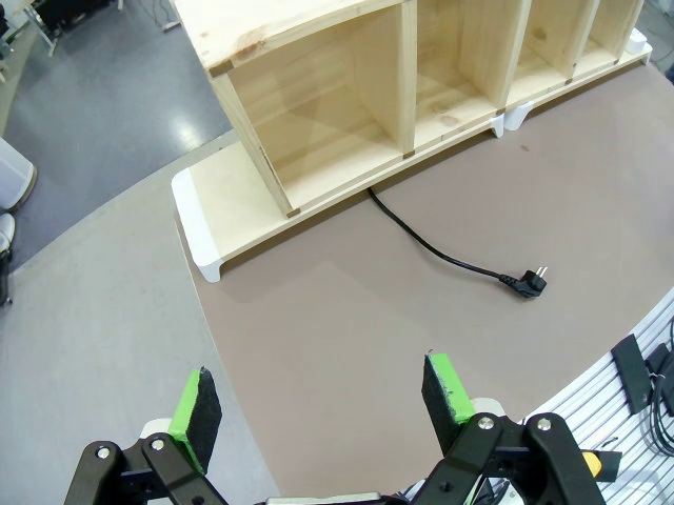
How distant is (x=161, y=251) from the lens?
157.4 cm

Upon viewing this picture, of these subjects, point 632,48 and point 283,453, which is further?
point 632,48

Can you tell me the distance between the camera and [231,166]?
59.8 centimetres

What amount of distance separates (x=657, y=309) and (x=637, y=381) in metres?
0.158

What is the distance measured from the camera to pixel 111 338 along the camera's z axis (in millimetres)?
1460

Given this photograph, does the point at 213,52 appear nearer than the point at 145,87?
Yes

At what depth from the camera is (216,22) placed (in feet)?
0.998

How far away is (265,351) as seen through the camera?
534 millimetres

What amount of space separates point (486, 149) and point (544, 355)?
35.0 centimetres

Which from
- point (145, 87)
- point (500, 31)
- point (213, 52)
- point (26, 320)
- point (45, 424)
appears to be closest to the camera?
point (213, 52)

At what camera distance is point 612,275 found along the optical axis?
49.5 cm

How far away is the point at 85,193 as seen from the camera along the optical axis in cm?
173.8

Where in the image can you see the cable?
(427,242)

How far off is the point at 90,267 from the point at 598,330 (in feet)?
6.421

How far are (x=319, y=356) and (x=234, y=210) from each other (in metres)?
0.251

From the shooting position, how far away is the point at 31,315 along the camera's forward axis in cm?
155.4

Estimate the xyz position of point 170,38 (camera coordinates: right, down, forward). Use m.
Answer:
(-1.120, -1.479, 2.097)

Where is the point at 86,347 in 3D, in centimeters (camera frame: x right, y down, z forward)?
(-114.3, 41.0, 145.4)
